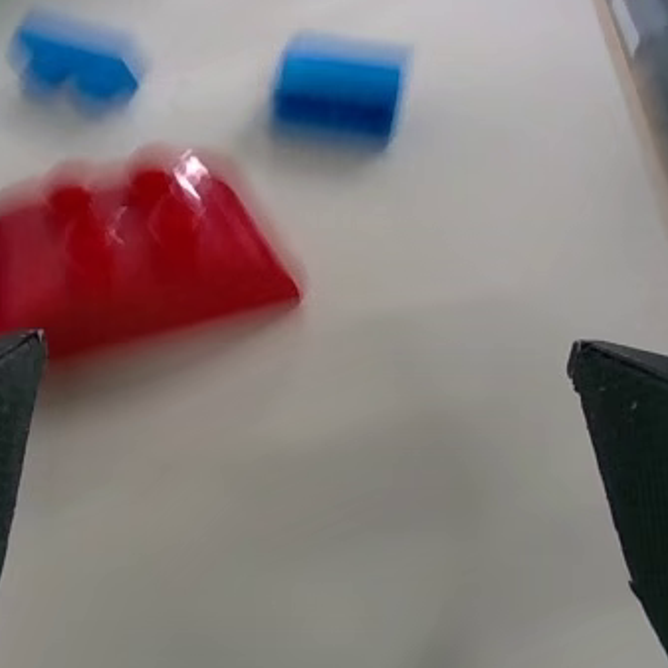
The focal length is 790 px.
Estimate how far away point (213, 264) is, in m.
0.147
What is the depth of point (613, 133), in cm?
20.3
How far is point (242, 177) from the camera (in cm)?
19.3
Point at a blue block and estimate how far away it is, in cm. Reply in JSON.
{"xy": [337, 84], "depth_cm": 19.6}
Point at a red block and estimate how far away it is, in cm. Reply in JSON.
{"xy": [117, 256], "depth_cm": 14.4}
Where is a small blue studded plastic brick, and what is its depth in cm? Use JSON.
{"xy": [60, 52], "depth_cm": 20.9}
